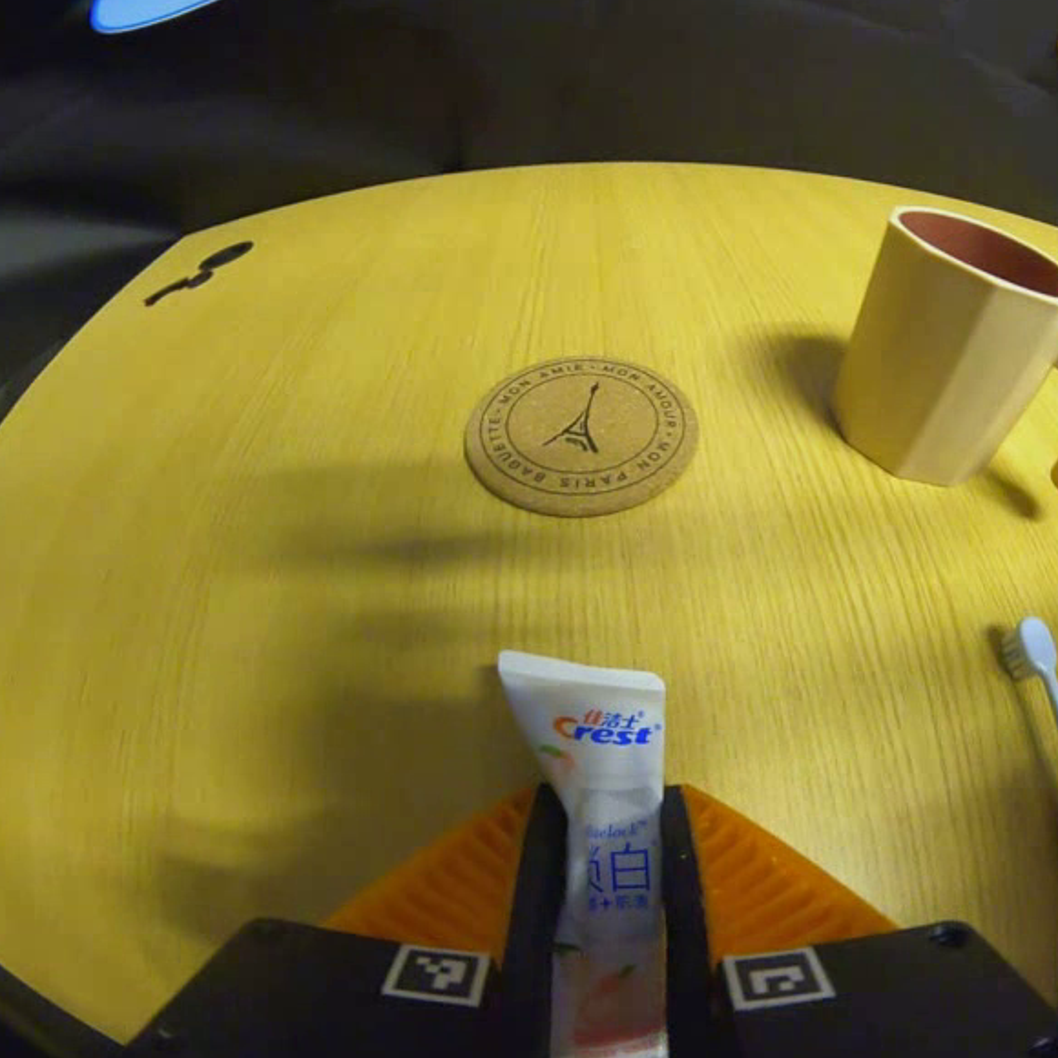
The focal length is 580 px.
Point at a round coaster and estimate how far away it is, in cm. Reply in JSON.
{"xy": [582, 433], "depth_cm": 22.8}
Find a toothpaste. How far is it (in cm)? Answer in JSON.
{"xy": [590, 710], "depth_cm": 12.7}
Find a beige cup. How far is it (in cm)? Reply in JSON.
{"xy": [971, 300], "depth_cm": 14.2}
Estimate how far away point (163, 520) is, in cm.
20.5
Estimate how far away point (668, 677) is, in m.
0.17
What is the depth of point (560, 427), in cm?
23.0
